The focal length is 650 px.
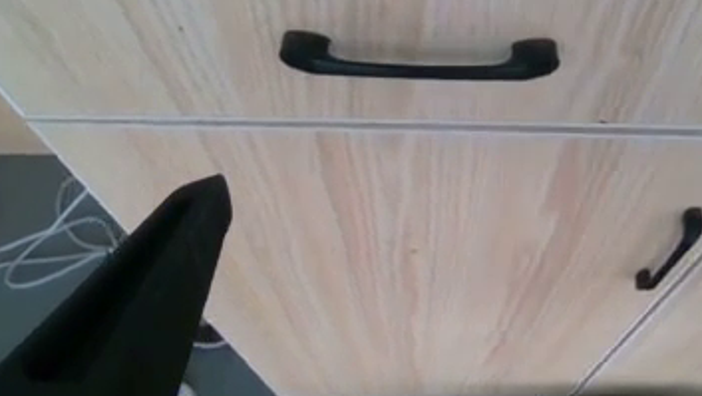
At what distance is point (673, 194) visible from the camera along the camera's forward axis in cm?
41.1

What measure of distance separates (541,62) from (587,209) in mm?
170

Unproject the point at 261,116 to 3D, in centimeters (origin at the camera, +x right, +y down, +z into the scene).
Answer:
(-4.7, -4.4, 37.6)

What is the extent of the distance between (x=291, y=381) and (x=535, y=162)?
23.50 inches

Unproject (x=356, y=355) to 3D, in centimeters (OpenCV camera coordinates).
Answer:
(1.0, 18.0, 76.6)

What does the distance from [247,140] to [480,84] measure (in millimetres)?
141

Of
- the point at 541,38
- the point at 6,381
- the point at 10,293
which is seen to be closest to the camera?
the point at 6,381

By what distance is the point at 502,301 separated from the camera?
0.60 meters

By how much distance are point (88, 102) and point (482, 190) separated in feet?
0.77

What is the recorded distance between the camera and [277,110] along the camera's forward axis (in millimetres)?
371

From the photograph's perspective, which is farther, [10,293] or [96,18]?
[10,293]

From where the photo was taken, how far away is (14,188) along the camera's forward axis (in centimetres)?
125.1

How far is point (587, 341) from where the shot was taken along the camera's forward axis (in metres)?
0.69

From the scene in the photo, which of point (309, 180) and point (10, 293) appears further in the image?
point (10, 293)

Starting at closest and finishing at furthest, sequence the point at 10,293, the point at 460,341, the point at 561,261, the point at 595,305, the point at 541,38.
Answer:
1. the point at 541,38
2. the point at 561,261
3. the point at 595,305
4. the point at 460,341
5. the point at 10,293

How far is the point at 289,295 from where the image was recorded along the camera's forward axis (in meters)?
0.61

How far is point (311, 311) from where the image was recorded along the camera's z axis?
649mm

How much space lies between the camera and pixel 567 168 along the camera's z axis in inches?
15.55

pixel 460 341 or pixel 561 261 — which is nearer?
pixel 561 261

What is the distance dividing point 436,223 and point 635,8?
0.23 meters

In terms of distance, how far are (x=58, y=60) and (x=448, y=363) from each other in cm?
56.9

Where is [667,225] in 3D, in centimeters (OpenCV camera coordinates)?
(22.5, 2.0, 44.9)

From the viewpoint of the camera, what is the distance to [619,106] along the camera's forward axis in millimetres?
340
